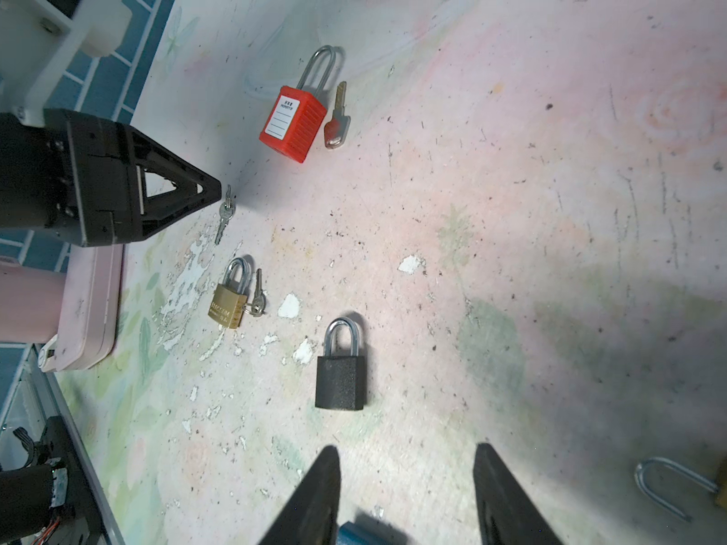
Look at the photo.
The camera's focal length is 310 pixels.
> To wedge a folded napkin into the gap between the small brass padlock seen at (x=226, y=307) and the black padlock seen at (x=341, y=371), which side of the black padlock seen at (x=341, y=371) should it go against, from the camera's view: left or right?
left
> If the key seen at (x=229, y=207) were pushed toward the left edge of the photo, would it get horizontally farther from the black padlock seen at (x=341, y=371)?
yes
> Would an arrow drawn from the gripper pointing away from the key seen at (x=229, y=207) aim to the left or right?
right
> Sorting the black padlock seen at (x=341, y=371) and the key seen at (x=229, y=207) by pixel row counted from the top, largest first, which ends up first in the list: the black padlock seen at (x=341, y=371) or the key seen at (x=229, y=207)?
the black padlock
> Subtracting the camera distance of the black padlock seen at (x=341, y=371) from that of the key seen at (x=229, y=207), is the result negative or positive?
positive
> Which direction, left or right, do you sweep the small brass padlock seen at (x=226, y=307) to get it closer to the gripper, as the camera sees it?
right
